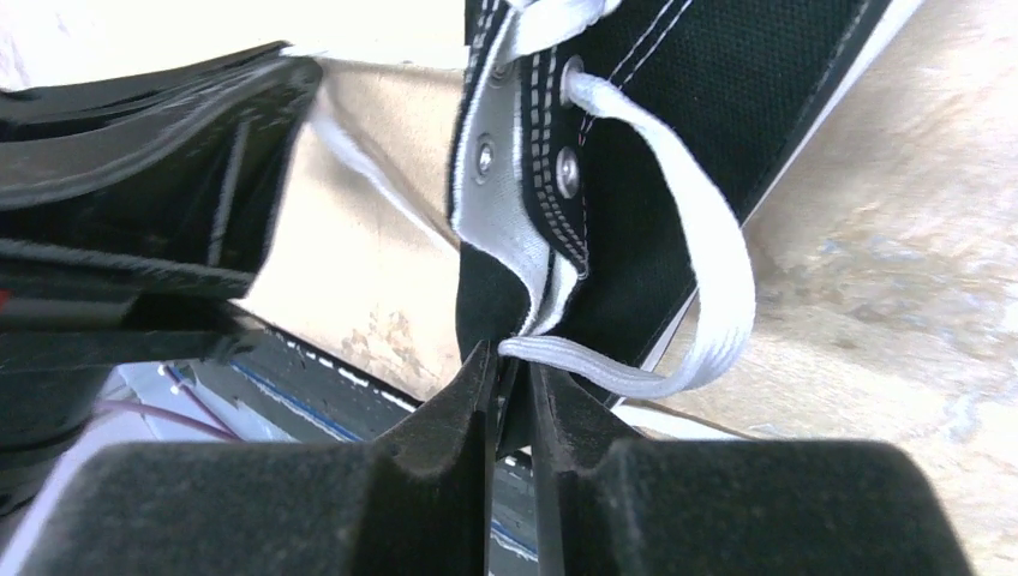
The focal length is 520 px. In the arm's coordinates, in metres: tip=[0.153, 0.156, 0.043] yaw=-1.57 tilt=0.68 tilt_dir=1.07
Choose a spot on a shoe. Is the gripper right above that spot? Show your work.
Shoe: at (672, 108)
Spot straight below the gripper: (513, 349)
Offset right in the picture ≈ 0.028 m
Offset up in the picture ≈ 0.067 m
Picture right, in the arm's axes = (cos(yaw), sin(yaw)) = (cos(-1.57), sin(-1.57)) = (0.001, -1.000)
Picture up, in the arm's axes = (-sin(yaw), cos(yaw)) = (1.000, 0.001)
Move = offset right × picture right + offset up × picture up = 0.028 × (0.001, -1.000) + 0.067 × (1.000, 0.001) = (0.067, -0.028) m
New position = tip + move = (0.153, 0.156) + (0.067, -0.028) = (0.220, 0.128) m
Length of the move = √(0.067² + (-0.028)²) = 0.073 m
Lined up (within 0.02 m)? 0.073 ≥ 0.02, so no
